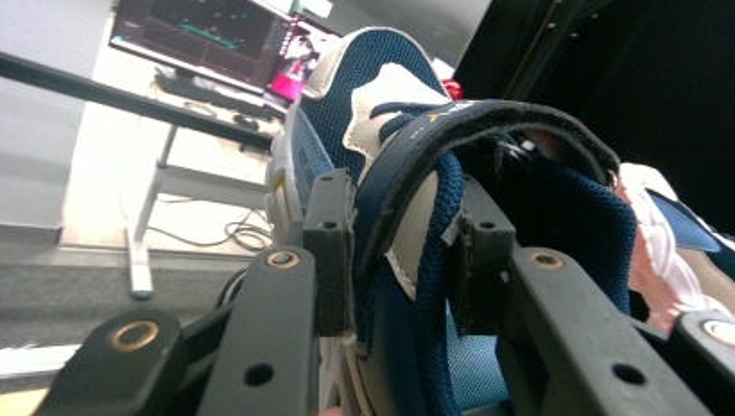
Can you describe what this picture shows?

A dark grey gripper is holding a blue and white shoe with a strap, with a desk, screens and loose cables in the background.

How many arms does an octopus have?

Eight

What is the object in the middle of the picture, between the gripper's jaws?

A blue and white shoe

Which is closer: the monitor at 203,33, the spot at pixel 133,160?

the monitor at 203,33

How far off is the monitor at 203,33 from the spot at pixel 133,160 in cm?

roughly 67 centimeters

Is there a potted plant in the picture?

No, there isn't.

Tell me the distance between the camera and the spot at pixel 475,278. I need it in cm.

roughly 8 centimeters

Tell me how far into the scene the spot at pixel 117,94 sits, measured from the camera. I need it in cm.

roughly 85 centimeters

